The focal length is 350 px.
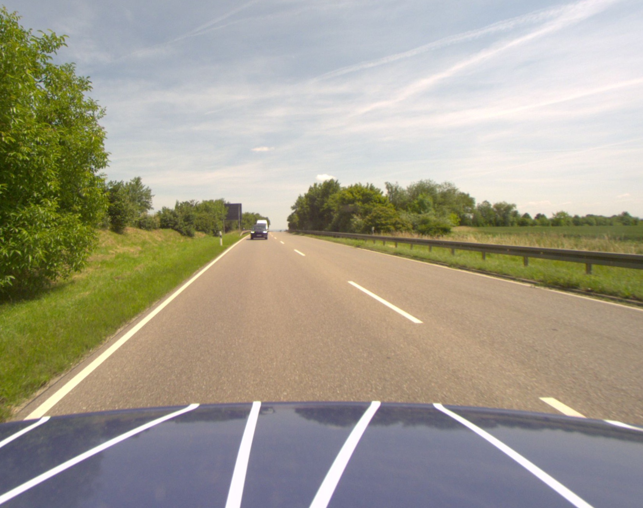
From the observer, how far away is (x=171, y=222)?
107 ft

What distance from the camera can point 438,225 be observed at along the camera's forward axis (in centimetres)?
5028

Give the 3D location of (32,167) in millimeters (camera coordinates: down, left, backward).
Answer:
(-1642, 5569, -5811)

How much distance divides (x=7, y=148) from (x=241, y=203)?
58.6 metres

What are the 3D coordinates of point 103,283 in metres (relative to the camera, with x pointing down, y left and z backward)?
(0.89, 6.43, -9.48)

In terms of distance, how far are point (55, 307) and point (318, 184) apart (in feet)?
188

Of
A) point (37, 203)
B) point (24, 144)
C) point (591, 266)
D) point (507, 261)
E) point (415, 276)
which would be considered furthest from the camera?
point (507, 261)

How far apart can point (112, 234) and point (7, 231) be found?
46.1ft

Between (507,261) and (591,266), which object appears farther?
(507,261)

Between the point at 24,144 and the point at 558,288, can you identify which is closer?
the point at 24,144

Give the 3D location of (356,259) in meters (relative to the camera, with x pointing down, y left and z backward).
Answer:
(0.20, -1.45, -16.55)

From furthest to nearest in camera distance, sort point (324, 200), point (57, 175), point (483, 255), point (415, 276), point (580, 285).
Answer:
point (324, 200)
point (483, 255)
point (415, 276)
point (580, 285)
point (57, 175)

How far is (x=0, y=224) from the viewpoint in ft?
19.2

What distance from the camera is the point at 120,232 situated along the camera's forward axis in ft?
65.4

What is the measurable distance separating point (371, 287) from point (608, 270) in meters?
5.12

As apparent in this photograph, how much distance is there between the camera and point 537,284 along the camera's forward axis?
960 centimetres

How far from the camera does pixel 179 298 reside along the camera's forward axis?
25.4 ft

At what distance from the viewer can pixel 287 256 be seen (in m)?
18.0

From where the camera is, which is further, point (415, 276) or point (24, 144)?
point (415, 276)

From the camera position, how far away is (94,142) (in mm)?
7658

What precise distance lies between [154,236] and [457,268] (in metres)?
21.9

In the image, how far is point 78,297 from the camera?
25.2 feet

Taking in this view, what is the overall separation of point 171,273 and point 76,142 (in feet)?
15.5
